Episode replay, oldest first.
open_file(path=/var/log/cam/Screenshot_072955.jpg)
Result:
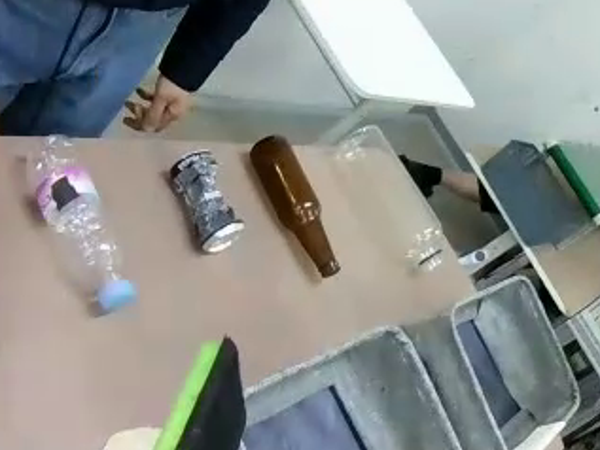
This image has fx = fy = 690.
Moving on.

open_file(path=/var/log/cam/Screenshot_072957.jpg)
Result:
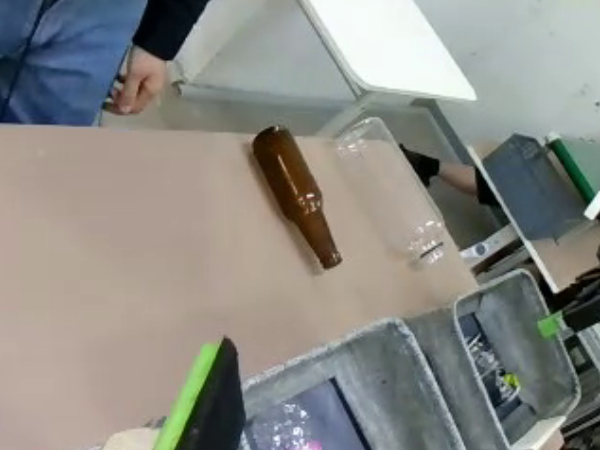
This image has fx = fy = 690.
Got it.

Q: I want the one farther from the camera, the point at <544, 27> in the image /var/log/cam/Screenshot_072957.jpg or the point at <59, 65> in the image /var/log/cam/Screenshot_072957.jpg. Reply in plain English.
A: From the camera's viewpoint, the farther of the point at <544, 27> in the image /var/log/cam/Screenshot_072957.jpg and the point at <59, 65> in the image /var/log/cam/Screenshot_072957.jpg is the point at <544, 27> in the image /var/log/cam/Screenshot_072957.jpg.
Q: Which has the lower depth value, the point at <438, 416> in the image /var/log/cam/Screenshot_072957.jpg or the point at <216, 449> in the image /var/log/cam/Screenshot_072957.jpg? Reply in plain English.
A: Between the point at <438, 416> in the image /var/log/cam/Screenshot_072957.jpg and the point at <216, 449> in the image /var/log/cam/Screenshot_072957.jpg, the one more in the foreground is the point at <216, 449> in the image /var/log/cam/Screenshot_072957.jpg.
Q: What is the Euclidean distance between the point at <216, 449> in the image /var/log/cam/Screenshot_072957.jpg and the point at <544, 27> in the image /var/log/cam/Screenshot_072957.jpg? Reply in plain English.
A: Measured point to point, the point at <216, 449> in the image /var/log/cam/Screenshot_072957.jpg and the point at <544, 27> in the image /var/log/cam/Screenshot_072957.jpg are 355.8cm apart.
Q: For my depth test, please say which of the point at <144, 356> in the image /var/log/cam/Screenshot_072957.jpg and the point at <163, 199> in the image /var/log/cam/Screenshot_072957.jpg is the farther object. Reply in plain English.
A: Between the point at <144, 356> in the image /var/log/cam/Screenshot_072957.jpg and the point at <163, 199> in the image /var/log/cam/Screenshot_072957.jpg, the object deeper in the scene is the point at <163, 199> in the image /var/log/cam/Screenshot_072957.jpg.
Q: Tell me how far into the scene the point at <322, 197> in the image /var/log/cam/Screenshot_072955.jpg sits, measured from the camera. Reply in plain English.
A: The z-distance from the camera to the point at <322, 197> in the image /var/log/cam/Screenshot_072955.jpg is 96.5cm.
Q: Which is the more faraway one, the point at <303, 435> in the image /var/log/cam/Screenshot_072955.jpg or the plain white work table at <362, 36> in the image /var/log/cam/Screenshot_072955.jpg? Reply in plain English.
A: Of the point at <303, 435> in the image /var/log/cam/Screenshot_072955.jpg and the plain white work table at <362, 36> in the image /var/log/cam/Screenshot_072955.jpg, the more distant from the viewpoint is the plain white work table at <362, 36> in the image /var/log/cam/Screenshot_072955.jpg.
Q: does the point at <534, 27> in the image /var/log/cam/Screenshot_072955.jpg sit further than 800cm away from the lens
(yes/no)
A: no
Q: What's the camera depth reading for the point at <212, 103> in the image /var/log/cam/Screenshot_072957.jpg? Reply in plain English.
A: The camera is separated from the point at <212, 103> in the image /var/log/cam/Screenshot_072957.jpg by 250.9cm.
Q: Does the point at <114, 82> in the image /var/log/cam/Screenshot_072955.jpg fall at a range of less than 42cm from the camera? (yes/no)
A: no
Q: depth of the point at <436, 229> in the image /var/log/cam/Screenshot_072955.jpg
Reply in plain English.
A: The distance from the camera to the point at <436, 229> in the image /var/log/cam/Screenshot_072955.jpg is 114.1cm.
